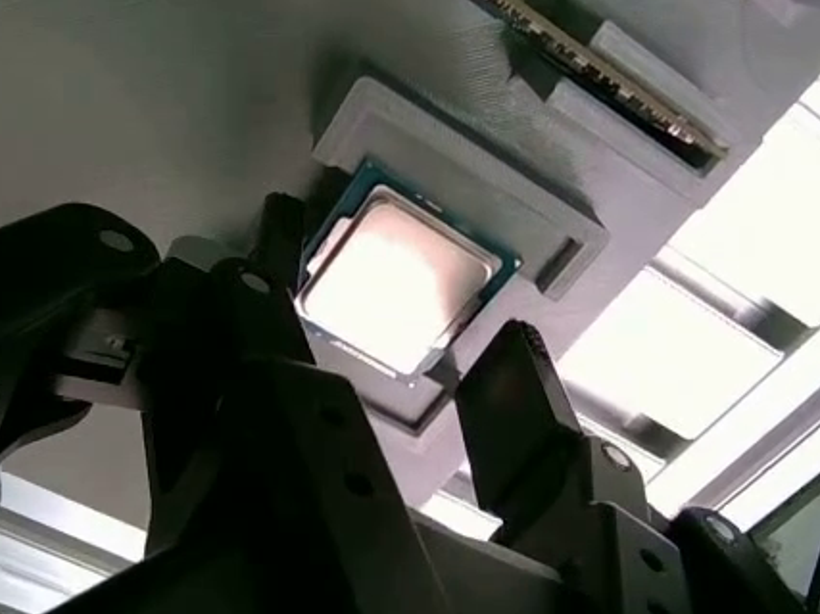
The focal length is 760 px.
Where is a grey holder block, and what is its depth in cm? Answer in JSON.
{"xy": [381, 127], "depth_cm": 13.7}
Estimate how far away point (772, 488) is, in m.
0.203
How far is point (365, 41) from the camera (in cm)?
13.9
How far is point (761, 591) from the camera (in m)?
0.098
